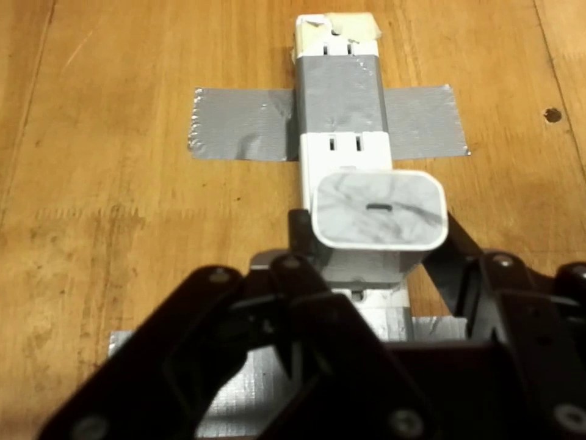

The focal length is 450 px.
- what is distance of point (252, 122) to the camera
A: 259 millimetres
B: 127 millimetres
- A
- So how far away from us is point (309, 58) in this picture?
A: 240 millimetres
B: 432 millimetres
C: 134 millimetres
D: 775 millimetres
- A
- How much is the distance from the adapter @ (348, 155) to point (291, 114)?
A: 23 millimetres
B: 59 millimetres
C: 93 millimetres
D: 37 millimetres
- B
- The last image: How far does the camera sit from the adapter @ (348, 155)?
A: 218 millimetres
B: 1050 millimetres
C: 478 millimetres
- A
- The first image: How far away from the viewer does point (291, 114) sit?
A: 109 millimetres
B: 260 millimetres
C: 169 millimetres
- B
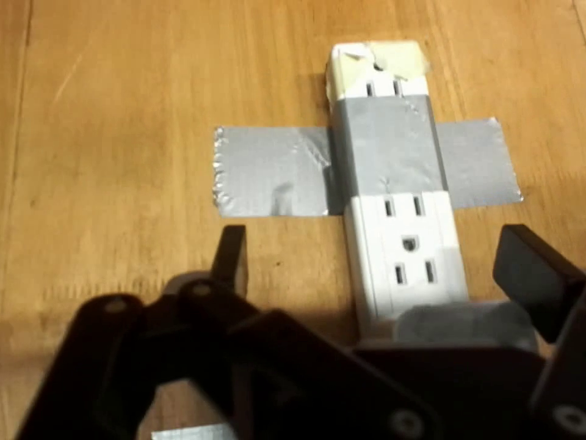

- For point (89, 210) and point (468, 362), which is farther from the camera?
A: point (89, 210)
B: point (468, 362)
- A
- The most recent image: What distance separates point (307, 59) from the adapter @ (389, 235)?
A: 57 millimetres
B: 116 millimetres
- B
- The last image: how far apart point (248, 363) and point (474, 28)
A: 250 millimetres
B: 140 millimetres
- A
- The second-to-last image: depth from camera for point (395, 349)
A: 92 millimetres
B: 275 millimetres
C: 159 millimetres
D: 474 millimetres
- A
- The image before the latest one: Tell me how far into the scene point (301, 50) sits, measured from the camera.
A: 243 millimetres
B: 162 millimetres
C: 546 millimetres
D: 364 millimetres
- A
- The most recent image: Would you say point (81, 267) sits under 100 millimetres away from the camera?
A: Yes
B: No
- B
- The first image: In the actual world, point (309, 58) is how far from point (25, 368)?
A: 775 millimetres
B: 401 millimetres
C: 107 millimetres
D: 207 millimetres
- D
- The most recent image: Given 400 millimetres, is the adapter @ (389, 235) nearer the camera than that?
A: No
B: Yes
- B
